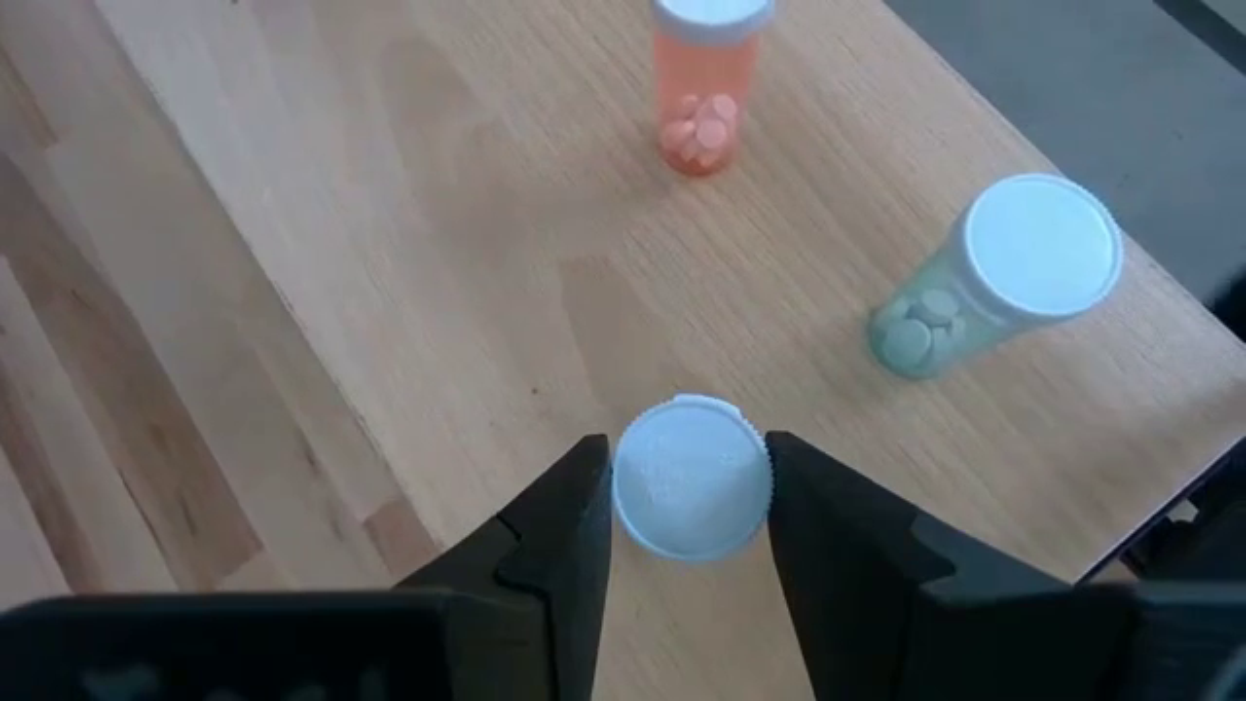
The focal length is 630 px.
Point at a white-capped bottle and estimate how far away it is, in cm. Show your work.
Pixel: (690, 478)
Endpoints: (692, 394), (692, 559)
Size in pixels = 559 - 394 = 165 px
Actual size: about 2.6 cm
Depth = focal length * actual size / size in pixels = 630 * 2.6 / 165 = 9.9 cm
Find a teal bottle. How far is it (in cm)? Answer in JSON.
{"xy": [997, 277], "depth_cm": 10.4}
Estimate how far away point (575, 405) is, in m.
0.163
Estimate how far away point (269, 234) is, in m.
0.179
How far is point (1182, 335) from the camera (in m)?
0.161
